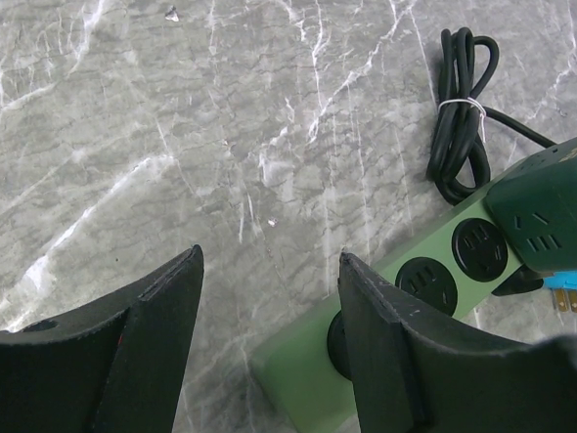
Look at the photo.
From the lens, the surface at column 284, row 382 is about 17 centimetres away.
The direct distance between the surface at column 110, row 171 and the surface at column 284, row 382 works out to 14 centimetres.
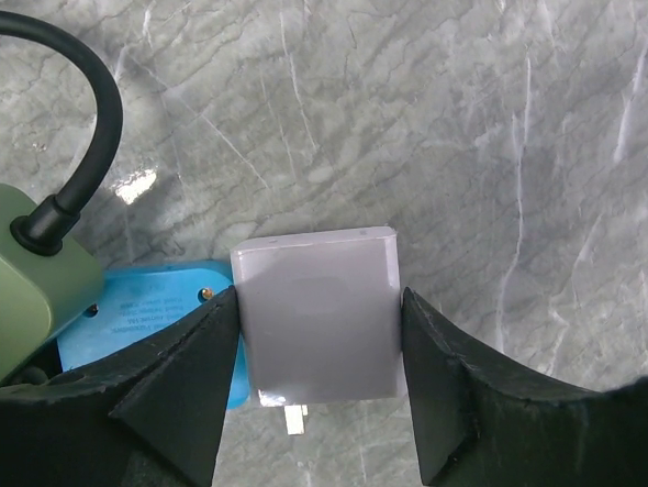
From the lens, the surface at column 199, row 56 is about 16 centimetres away.
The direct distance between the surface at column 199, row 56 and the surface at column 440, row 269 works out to 12 centimetres.
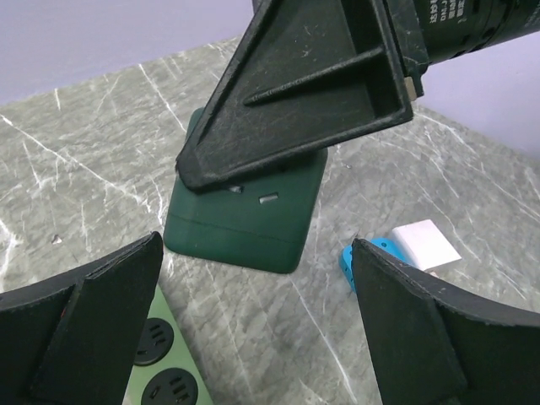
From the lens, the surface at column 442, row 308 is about 7 centimetres away.
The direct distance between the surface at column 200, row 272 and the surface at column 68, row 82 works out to 43 centimetres.
